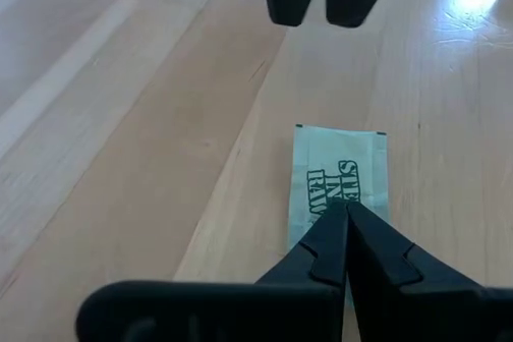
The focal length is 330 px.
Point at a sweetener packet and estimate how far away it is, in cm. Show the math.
Location: (339, 174)
Opposite edges: (290, 187), (387, 187)
Apparent size = 387 - 290 = 97 px
Real size ~ 3.2 cm
Distance from the camera = focal length * real size / apparent size = 330 * 3.2 / 97 = 10.9 cm
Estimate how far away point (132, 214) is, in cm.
10.5
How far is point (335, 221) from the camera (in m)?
0.090
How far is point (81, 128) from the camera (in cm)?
12.2
